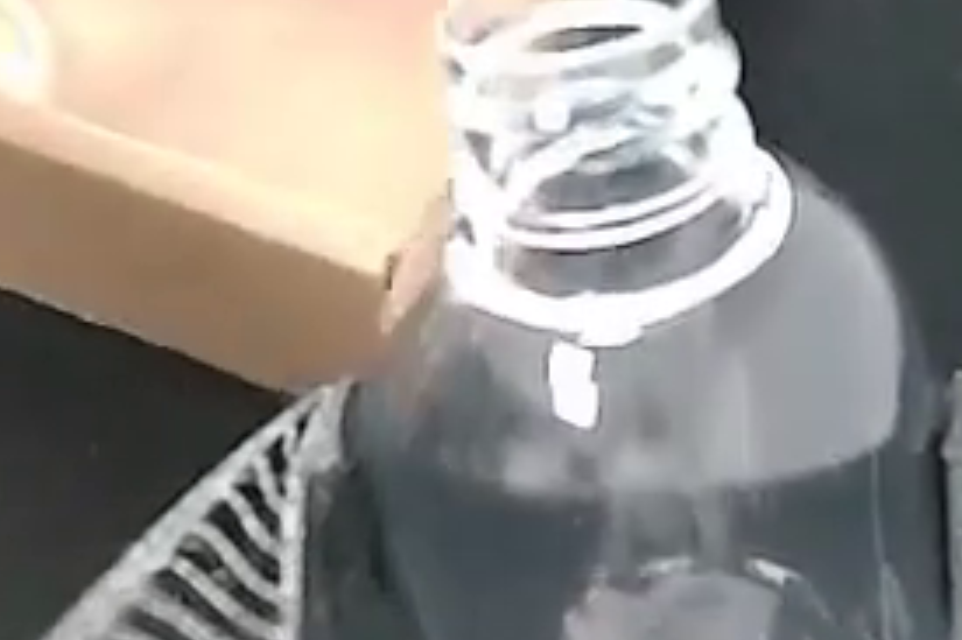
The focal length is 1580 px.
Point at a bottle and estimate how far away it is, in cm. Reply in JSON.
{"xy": [645, 431], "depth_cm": 11.1}
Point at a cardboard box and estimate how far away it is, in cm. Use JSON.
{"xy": [239, 187], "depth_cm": 20.1}
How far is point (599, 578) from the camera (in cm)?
11.5
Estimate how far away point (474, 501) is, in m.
0.117
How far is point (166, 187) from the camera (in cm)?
20.0
